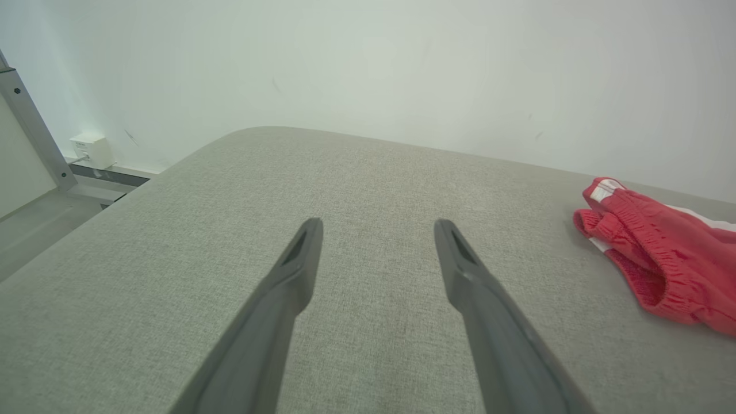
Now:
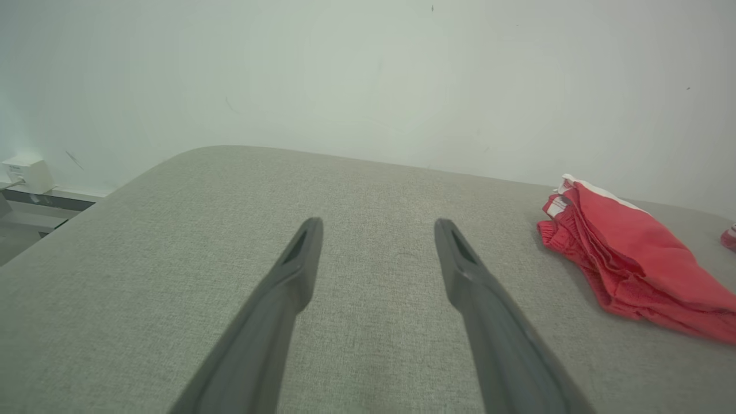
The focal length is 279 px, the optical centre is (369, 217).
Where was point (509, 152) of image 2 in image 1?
[564, 139]
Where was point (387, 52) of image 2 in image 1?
[438, 30]
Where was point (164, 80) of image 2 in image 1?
[215, 62]
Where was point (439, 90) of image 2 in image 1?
[491, 71]
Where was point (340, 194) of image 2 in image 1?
[387, 176]
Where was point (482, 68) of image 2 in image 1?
[542, 47]
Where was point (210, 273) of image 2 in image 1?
[262, 249]
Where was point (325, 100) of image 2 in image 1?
[370, 81]
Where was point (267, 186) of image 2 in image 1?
[314, 167]
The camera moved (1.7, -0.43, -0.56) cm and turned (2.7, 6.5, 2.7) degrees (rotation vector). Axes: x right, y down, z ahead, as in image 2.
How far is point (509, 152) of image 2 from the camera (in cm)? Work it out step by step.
In image 1: (564, 139)
Lens distortion: small
Corrected for the turn = (564, 139) rotated by (-2.7, -6.5, -2.7) degrees = (515, 150)
Shift in x = 515 - 509 = 6 px, too small to triangulate
Estimated depth ≈ 64.2 cm
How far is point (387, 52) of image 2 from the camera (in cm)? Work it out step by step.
In image 1: (438, 30)
Lens distortion: small
Corrected for the turn = (438, 30) rotated by (-2.7, -6.5, -2.7) degrees = (396, 50)
Shift in x = 396 - 387 = 9 px, too small to triangulate
Estimated depth ≈ 54.7 cm
